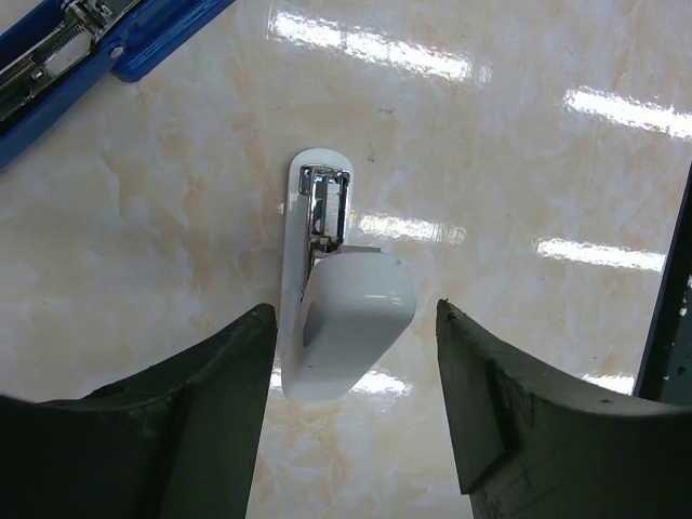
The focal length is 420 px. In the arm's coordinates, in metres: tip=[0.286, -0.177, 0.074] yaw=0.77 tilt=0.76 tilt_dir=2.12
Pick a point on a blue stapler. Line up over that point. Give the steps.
Blue stapler: at (68, 42)
Going straight down, the gripper lands at: (354, 314)
Offset right in the picture ≈ -0.098 m
Offset up in the picture ≈ 0.096 m
Picture right, in the arm's axes = (cos(yaw), sin(yaw)) = (cos(0.77), sin(0.77)) = (0.718, 0.696)
Picture up, in the arm's axes = (-sin(yaw), cos(yaw)) = (-0.696, 0.718)
Move = offset right * picture right + offset up * picture up = -0.098 * (0.718, 0.696) + 0.096 * (-0.696, 0.718) = (-0.137, 0.001) m
Target = tip + move = (0.286, -0.177) + (-0.137, 0.001) = (0.149, -0.176) m
Length of the move = sqrt((-0.137)^2 + 0.001^2) = 0.137 m
Lined up before the move (within 0.02 m)? 0.137 >= 0.02, so no
